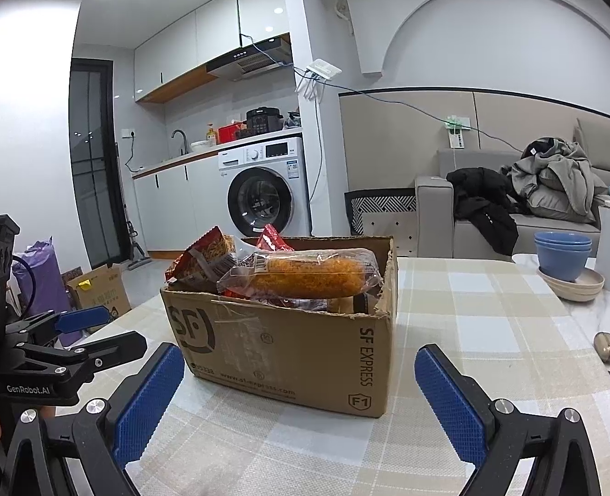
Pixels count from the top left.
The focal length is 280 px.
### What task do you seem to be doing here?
I seem to be handling packaged food in an open container, either packing or unpacking it.

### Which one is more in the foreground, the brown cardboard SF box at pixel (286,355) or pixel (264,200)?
The brown cardboard SF box at pixel (286,355).

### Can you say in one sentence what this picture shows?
It shows a cardboard box of packaged food on a checked tablecloth in a home, with robot gripper fingers in the foreground and a kitchen and sofa behind.

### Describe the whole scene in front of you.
An open cardboard box filled with packaged snacks sits on a table with a checked cloth, with blue-padded gripper fingers on either side. Behind it are a kitchen area with white cabinets and a front-loading washing machine, and a grey sofa with clothes piled on it. Blue bowls sit at the right side of the table, and a purple bag and another cardboard box are off to the left.

